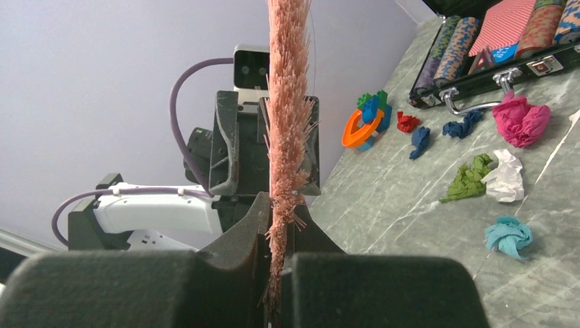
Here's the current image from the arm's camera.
[INFO] the spot at column 204, row 106 camera range: 73.8 centimetres
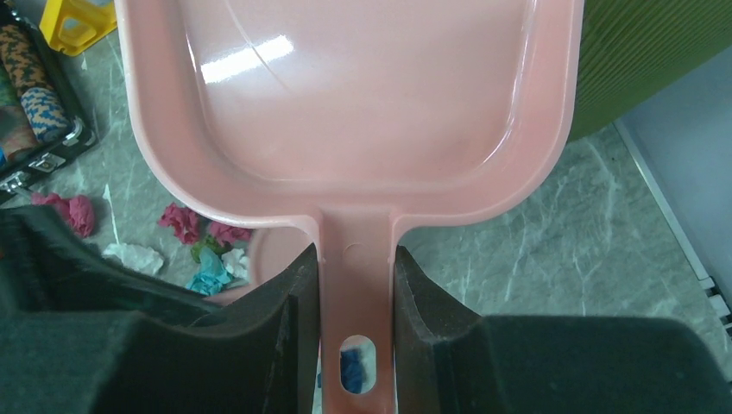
[INFO] the spot at column 712, row 150 camera range: 35.6 centimetres
